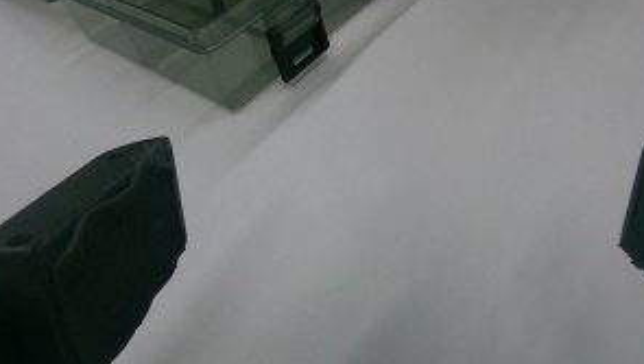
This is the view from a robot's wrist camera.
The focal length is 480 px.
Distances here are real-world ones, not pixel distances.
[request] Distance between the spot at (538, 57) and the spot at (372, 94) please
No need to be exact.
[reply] 71 millimeters.
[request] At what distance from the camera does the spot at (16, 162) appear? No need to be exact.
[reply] 215 millimeters.
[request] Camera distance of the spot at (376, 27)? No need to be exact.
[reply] 227 millimeters.
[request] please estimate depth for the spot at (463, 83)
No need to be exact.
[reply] 189 millimeters.
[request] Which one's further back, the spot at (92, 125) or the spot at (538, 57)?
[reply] The spot at (92, 125).
